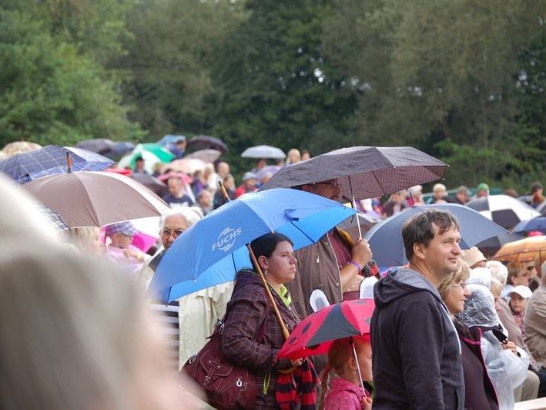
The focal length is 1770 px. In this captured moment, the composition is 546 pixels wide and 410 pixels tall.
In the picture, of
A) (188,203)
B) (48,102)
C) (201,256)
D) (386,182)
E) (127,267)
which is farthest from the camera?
(48,102)

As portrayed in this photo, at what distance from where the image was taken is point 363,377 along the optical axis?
10005 mm

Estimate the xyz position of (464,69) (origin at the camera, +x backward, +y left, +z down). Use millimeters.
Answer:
(-68521, -7439, -5243)

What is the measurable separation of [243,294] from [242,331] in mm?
321

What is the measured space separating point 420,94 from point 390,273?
69656mm

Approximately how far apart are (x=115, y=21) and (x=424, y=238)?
2379 inches

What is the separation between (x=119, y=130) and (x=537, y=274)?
46518mm

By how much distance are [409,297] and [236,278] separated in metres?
2.62

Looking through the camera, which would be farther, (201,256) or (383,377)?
(201,256)

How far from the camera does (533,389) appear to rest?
51.9ft

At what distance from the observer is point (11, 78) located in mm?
58901

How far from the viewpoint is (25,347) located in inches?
48.4

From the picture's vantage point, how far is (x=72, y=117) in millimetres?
61550

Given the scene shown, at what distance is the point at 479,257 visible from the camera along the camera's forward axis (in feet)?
47.8

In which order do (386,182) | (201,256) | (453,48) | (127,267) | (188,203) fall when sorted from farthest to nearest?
1. (453,48)
2. (188,203)
3. (386,182)
4. (201,256)
5. (127,267)

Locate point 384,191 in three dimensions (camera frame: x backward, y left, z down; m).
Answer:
(-13.68, -0.86, -0.10)

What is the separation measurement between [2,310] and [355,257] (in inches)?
410

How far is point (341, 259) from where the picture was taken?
38.9 ft

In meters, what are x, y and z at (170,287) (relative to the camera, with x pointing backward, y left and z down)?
(-10.80, 0.63, 0.51)

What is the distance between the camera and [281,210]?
1014 cm

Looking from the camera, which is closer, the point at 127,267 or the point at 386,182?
the point at 127,267

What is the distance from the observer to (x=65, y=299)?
1.24 m

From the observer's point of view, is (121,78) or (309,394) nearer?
(309,394)
